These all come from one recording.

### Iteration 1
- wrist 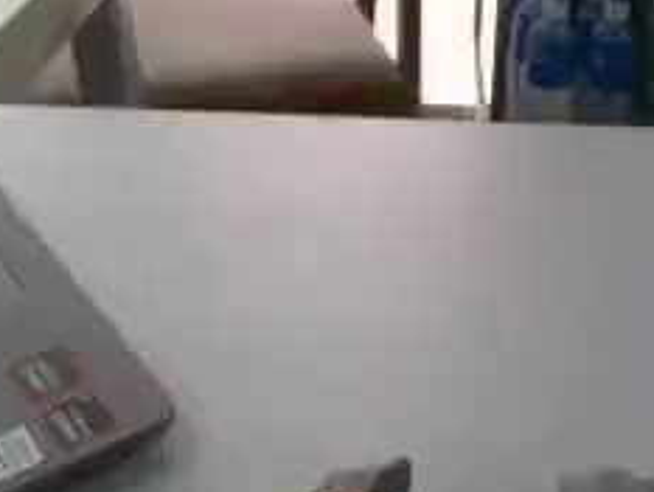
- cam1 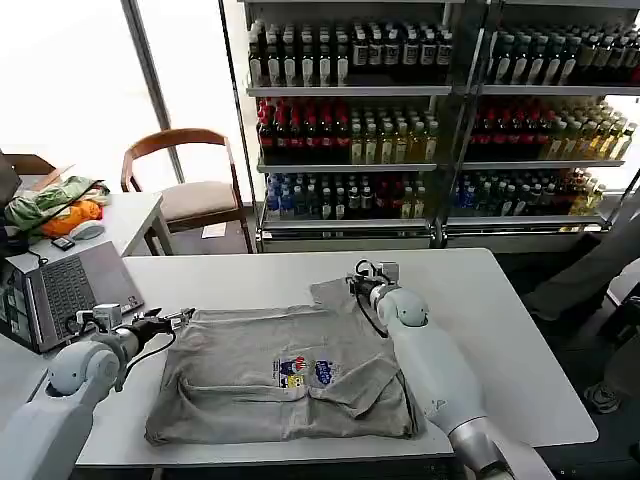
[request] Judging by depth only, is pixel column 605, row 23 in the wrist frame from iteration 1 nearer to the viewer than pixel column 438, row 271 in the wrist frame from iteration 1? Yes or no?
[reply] no

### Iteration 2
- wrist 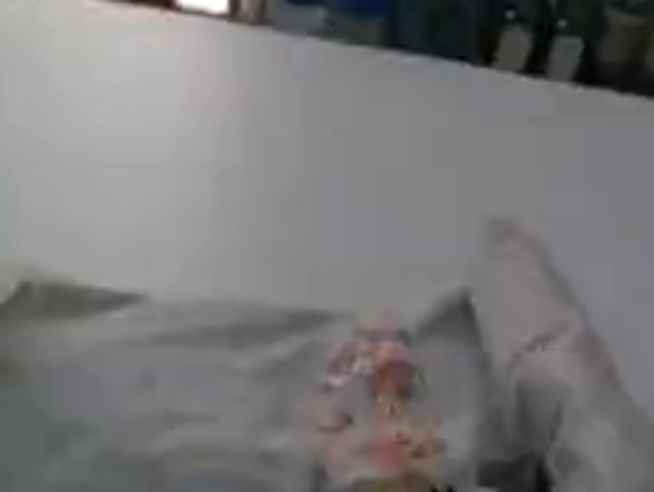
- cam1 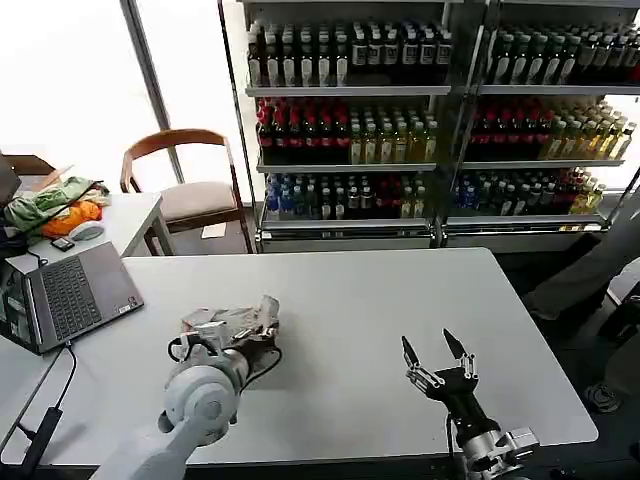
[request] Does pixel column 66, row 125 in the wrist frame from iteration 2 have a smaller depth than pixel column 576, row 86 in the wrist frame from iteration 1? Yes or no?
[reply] yes
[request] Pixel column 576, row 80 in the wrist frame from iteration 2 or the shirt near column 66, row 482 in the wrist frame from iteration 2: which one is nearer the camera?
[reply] the shirt near column 66, row 482 in the wrist frame from iteration 2
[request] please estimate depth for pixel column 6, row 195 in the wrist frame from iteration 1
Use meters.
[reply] 0.400 metres
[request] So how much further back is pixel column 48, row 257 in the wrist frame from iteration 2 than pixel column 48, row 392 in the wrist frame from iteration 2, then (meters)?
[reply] 0.049 metres
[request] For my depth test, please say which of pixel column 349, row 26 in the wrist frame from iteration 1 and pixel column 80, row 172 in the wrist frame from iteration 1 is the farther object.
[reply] pixel column 349, row 26 in the wrist frame from iteration 1
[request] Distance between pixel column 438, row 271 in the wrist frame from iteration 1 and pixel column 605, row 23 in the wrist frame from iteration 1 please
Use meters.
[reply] 0.895 metres
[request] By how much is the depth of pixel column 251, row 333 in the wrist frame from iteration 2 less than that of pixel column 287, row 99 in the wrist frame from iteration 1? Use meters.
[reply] 0.871 metres
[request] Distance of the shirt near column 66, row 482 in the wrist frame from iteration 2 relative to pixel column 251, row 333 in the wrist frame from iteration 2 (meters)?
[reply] 0.077 metres
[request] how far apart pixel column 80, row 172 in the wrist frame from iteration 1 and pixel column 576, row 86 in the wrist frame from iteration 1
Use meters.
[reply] 0.903 metres
